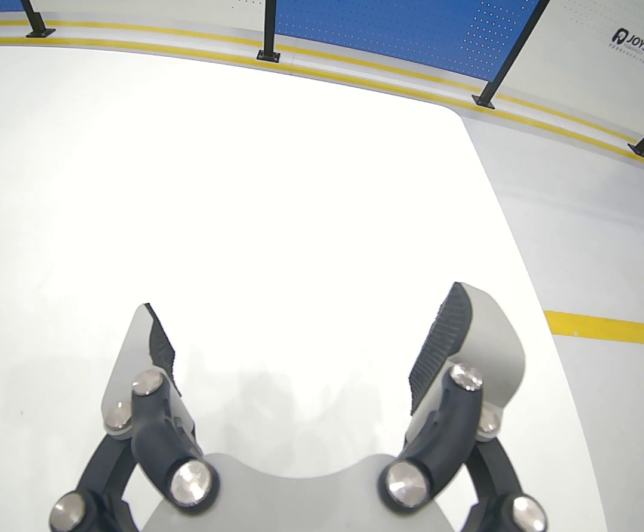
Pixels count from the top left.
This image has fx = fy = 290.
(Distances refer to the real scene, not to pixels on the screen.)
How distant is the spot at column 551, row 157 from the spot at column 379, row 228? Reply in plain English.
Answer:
My estimate is 223 cm.
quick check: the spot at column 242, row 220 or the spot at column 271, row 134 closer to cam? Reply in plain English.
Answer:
The spot at column 242, row 220 is closest.
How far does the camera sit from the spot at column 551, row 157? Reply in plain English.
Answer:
186 cm.
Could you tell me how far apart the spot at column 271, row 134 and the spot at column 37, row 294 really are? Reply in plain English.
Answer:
Straight line: 26 cm.
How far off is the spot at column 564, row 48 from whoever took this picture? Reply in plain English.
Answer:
Maybe 165 cm.
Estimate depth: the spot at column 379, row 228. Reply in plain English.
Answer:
Maybe 28 cm.
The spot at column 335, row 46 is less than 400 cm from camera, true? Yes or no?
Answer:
yes
